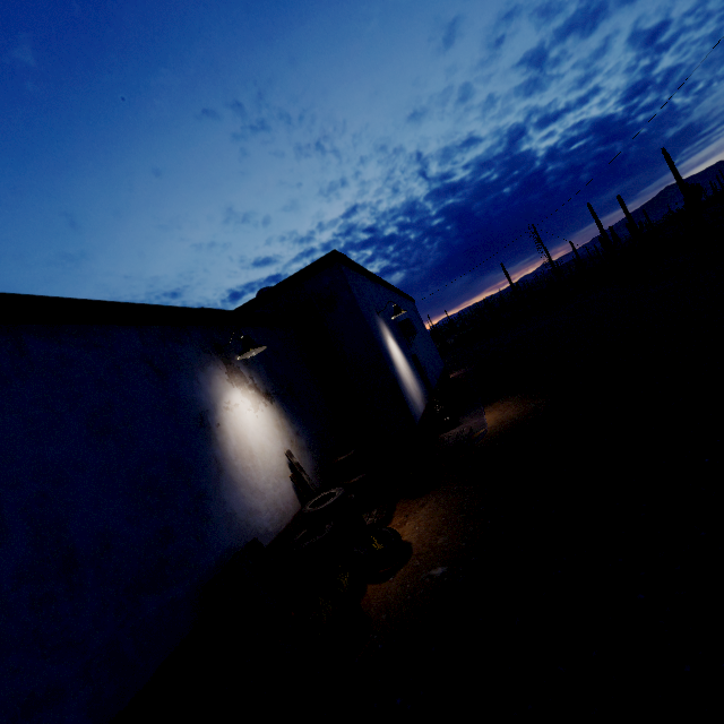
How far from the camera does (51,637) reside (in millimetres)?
2506

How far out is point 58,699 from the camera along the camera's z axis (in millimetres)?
2404

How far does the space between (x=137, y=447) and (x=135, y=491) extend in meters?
0.44

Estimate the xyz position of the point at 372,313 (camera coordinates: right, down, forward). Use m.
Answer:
(0.27, -1.19, 8.98)

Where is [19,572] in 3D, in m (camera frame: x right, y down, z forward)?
(-2.37, 1.46, 2.51)

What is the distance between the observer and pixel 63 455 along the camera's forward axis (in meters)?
3.06

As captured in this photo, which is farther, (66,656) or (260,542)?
(260,542)

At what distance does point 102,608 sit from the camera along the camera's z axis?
2.84 meters

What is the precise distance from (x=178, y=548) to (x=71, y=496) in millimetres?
1119

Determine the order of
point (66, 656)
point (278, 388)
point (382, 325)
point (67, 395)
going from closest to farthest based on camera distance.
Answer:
1. point (66, 656)
2. point (67, 395)
3. point (278, 388)
4. point (382, 325)

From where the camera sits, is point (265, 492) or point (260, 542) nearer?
point (260, 542)

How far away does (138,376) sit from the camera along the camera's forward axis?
4.06m

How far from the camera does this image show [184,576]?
139 inches

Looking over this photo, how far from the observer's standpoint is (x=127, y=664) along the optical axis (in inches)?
111

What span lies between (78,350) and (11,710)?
2711 millimetres

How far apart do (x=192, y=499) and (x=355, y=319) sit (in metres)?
5.05

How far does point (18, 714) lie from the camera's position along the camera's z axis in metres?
2.23

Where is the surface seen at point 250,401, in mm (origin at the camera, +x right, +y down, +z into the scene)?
(-1755, 615, 5703)

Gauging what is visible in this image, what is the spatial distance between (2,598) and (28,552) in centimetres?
29

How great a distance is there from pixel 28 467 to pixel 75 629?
4.08 ft

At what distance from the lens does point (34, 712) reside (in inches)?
90.0

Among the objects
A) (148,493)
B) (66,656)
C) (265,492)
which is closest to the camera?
(66,656)

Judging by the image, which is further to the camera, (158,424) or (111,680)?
(158,424)
